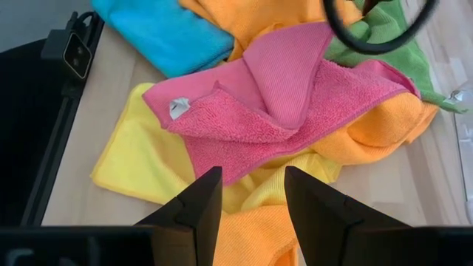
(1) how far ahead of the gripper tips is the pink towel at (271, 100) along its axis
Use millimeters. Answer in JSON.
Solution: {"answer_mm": 160}
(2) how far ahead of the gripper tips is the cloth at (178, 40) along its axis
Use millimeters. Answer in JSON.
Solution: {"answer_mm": 251}
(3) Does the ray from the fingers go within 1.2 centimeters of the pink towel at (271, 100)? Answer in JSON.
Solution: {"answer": false}
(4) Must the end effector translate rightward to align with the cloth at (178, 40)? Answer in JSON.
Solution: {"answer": false}
